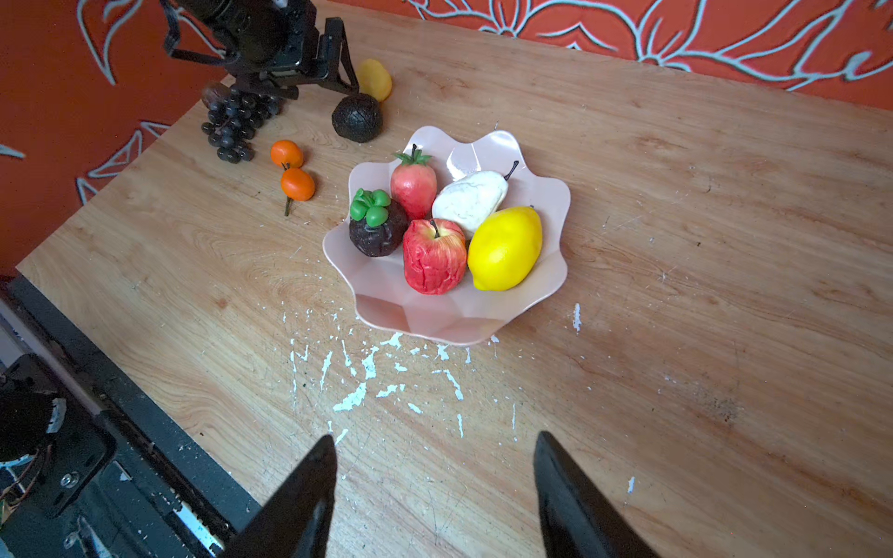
If a perception system reported the pale pear at column 471, row 200's side relative to the gripper in the camera view without error, which side would it report, left or right? right
Would the lemon at column 504, row 249 survive a crop that discards everything to the left of the gripper? yes
